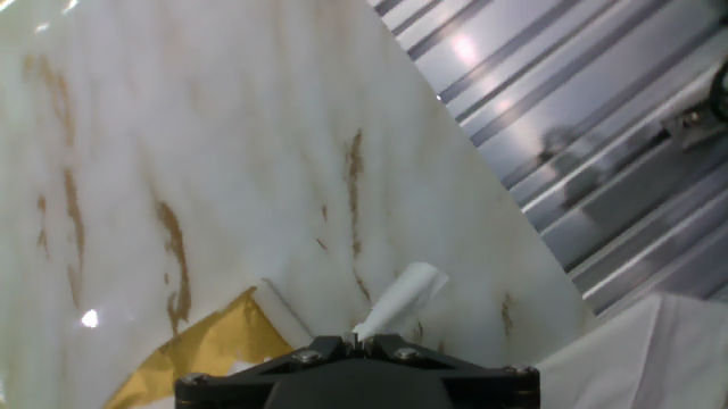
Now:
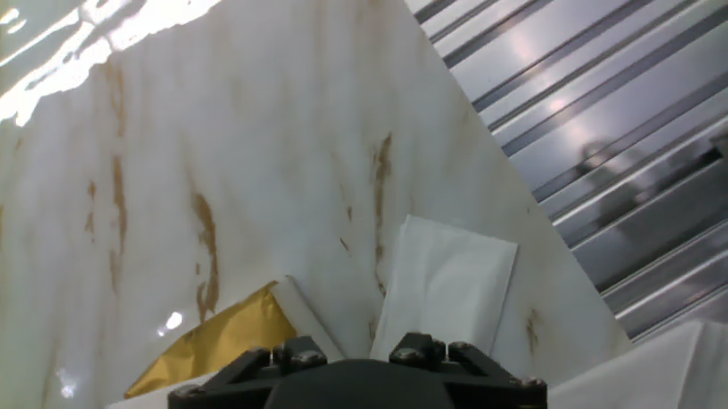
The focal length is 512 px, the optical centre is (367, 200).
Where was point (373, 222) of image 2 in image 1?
[352, 218]
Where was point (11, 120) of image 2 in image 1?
out of view
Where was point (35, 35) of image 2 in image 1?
out of view
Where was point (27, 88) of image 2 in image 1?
out of view
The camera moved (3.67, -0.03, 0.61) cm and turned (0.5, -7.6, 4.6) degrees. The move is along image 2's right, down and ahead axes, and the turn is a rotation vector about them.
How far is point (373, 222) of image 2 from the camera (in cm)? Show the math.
In image 1: (352, 218)
Lens distortion: small
Corrected for the turn = (352, 218) rotated by (-0.5, 7.6, -4.6) degrees = (422, 221)
Shift in x = 422 − 373 = 49 px
Pixels from centre = 422 − 367 = 55 px
Depth = (focal length × move right − pixels from centre × move ahead) ÷ shift = (512 × 3.67 − 55 × 0.61) ÷ 49 = (1879.04 − 33.55) ÷ 49 = 1845.49 ÷ 49 = 37.7 cm
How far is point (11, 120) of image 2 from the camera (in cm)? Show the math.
In image 1: out of view, so can't triangulate
Depth ≈ 41.6 cm
